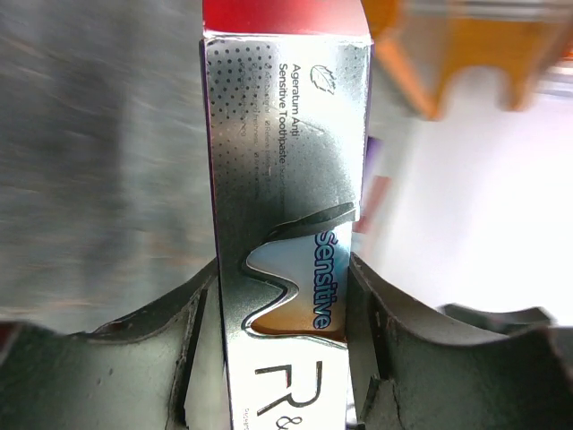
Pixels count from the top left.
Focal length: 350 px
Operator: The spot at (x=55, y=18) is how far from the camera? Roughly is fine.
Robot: Roughly 11 cm.
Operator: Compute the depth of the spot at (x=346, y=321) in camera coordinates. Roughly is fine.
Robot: That's 12 cm.
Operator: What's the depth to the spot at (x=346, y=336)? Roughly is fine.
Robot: The depth is 13 cm.
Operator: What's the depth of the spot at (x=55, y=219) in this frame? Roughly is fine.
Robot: It's about 12 cm away.
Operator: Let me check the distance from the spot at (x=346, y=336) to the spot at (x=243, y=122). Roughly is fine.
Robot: approx 8 cm
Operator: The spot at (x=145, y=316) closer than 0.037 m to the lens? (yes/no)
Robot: No
